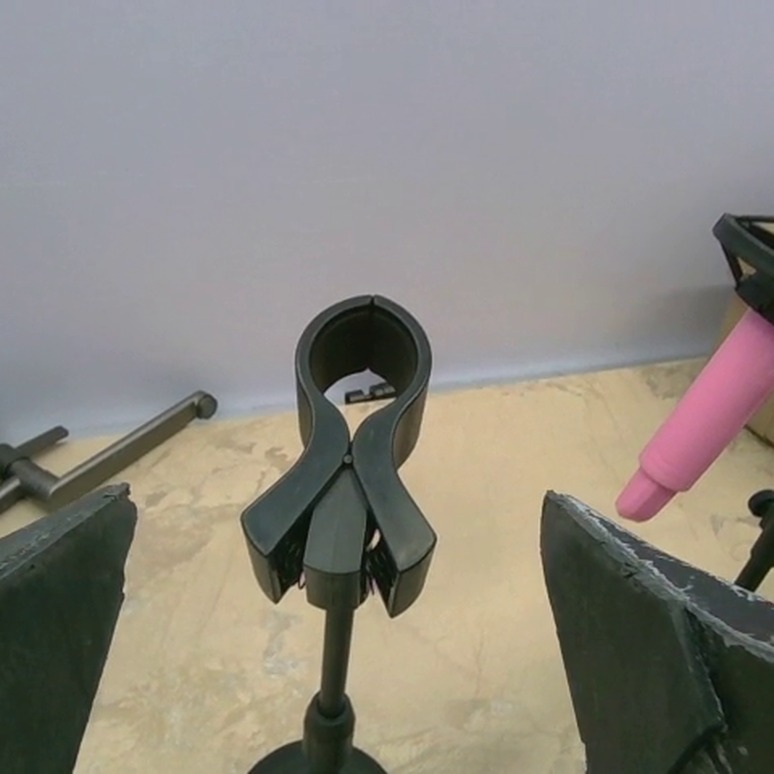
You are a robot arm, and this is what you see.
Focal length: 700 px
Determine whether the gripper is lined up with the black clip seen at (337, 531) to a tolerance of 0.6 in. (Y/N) N
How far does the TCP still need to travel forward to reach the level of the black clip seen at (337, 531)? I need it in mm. 17 mm
